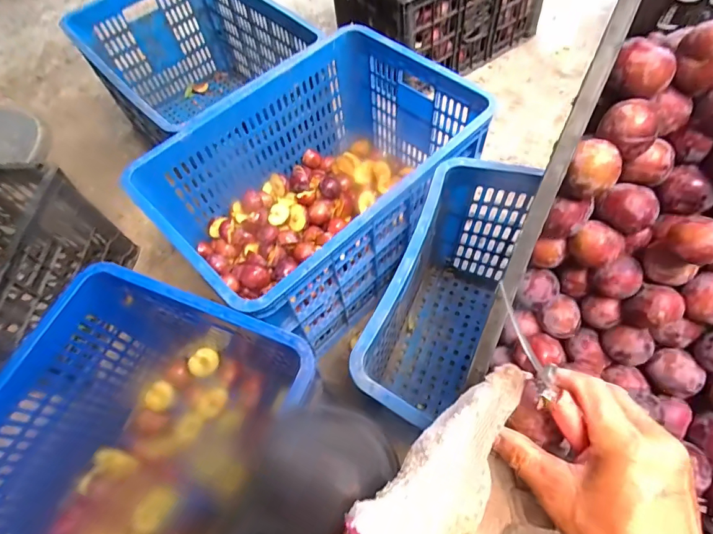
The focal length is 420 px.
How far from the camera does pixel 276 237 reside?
846 millimetres

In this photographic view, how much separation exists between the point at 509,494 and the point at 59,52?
6.304 feet

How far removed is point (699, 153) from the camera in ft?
1.376

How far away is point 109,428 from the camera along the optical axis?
2.362ft

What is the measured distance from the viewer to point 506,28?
1.194 m

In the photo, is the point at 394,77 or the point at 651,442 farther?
the point at 394,77

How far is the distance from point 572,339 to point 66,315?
66.6 cm

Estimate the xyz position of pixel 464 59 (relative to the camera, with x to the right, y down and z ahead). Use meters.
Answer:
(0.303, -0.587, 1.188)

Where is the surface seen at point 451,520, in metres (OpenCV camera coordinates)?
(0.055, 0.147, 0.245)

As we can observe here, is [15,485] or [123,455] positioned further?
[123,455]

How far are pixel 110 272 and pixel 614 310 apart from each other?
2.166 ft

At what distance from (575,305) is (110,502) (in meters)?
0.800

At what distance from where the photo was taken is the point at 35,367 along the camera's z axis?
54.5 centimetres

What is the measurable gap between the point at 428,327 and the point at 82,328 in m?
0.582

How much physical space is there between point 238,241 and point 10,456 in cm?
48.3

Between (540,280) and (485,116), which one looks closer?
(540,280)

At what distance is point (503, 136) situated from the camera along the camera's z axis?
3.516 ft

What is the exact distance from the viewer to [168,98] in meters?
1.245

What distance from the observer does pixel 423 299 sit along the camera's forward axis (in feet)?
2.735

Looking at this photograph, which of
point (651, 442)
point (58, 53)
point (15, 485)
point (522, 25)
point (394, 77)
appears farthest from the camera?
point (58, 53)

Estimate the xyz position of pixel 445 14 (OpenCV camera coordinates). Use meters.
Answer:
(0.219, -0.621, 1.036)

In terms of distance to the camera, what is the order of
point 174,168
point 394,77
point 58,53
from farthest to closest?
1. point 58,53
2. point 394,77
3. point 174,168

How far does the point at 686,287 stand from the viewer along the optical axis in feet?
1.437
